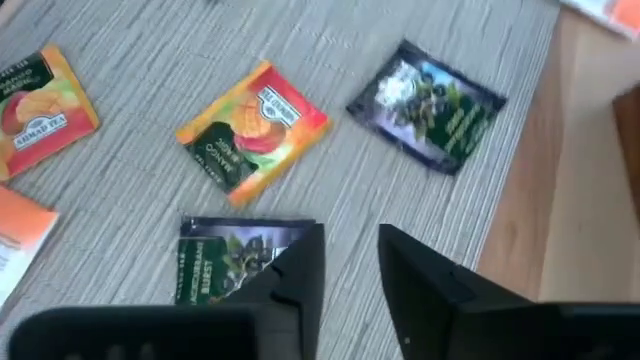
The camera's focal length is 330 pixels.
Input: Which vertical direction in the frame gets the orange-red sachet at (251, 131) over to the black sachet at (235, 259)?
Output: down
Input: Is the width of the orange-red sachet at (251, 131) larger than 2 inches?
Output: Yes.
